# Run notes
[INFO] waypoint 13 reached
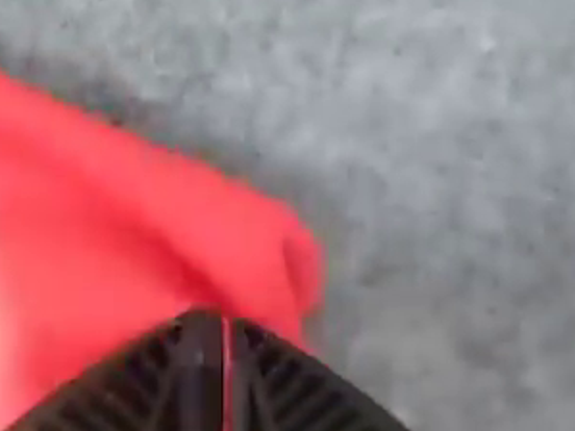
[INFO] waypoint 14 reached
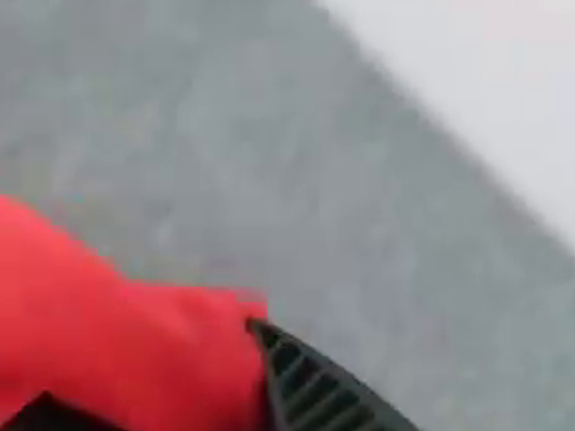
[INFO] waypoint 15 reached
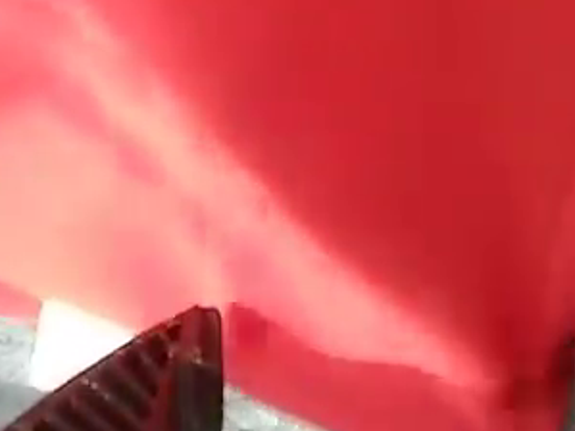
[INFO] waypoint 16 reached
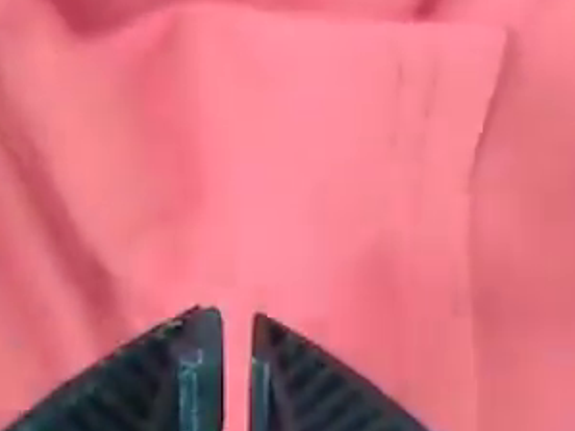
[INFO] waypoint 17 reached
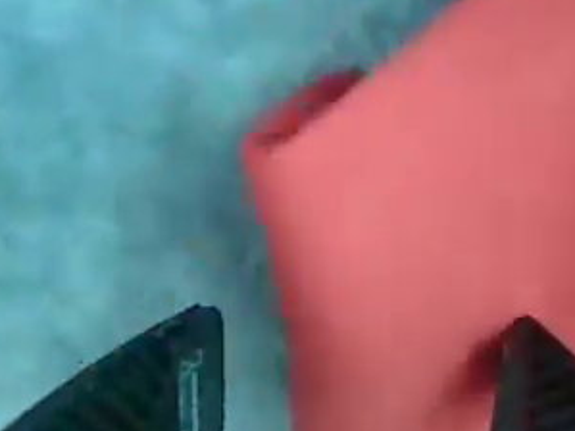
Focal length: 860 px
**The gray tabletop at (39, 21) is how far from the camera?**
0.106 m

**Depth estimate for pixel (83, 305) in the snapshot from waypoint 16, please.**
0.185 m

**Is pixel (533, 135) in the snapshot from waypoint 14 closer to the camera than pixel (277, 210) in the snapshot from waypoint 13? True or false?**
false

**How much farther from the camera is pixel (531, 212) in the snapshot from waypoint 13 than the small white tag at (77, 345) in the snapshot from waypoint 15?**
0.029 m

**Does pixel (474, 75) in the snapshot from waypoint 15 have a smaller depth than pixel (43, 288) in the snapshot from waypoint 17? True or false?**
true

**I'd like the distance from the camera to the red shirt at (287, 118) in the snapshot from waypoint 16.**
0.175 m

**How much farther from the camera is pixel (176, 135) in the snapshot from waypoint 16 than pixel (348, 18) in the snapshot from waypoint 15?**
0.067 m

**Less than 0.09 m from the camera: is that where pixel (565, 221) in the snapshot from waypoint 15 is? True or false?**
false

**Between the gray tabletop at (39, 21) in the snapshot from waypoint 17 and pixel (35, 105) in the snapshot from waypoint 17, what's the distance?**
0.012 m

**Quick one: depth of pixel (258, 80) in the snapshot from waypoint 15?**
0.116 m

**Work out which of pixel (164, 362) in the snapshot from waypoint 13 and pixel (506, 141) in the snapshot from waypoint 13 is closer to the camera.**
pixel (164, 362) in the snapshot from waypoint 13

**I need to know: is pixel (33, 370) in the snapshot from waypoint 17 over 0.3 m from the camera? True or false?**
false

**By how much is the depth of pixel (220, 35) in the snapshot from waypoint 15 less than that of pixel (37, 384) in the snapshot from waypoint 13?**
0.043 m

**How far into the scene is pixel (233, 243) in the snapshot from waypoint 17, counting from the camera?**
0.126 m

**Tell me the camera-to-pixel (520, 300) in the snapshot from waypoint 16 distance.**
0.193 m

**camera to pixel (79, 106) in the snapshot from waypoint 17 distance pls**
0.113 m

